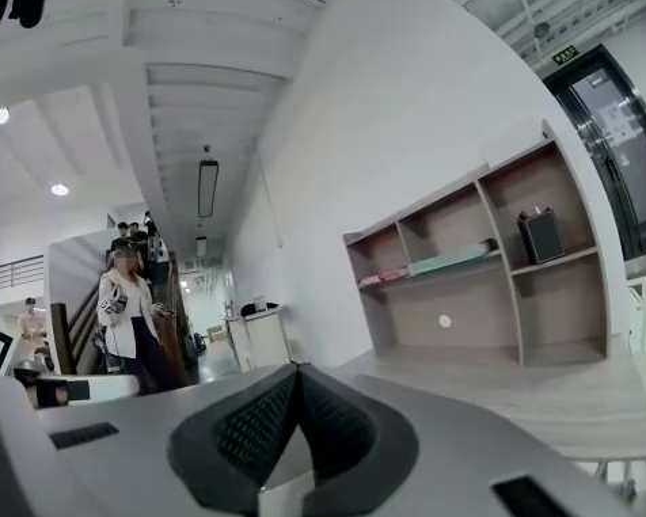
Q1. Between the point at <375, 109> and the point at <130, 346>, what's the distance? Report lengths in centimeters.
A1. 210.7

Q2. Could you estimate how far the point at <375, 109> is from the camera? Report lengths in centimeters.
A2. 86.8

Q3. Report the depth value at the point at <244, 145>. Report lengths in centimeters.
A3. 212.2

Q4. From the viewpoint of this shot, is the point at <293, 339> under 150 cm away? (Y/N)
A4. N

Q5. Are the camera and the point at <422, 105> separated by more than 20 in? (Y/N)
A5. Y

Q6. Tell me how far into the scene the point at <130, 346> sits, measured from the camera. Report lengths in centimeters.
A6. 102.5

